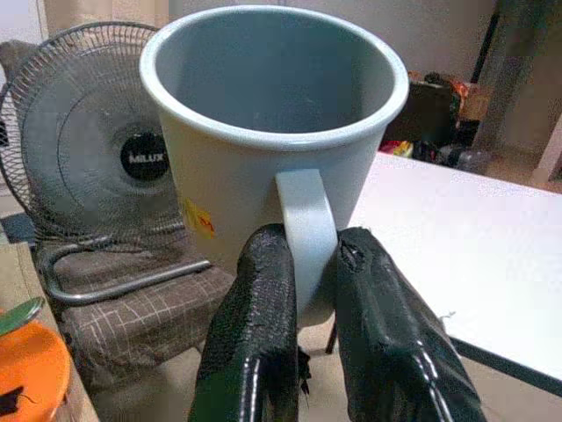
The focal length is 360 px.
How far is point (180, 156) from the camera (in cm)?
10.5
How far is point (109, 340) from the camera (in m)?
0.612
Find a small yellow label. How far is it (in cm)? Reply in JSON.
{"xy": [198, 217], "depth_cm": 12.5}
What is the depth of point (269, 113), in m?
0.157
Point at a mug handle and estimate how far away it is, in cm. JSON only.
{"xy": [311, 233], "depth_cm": 8.4}
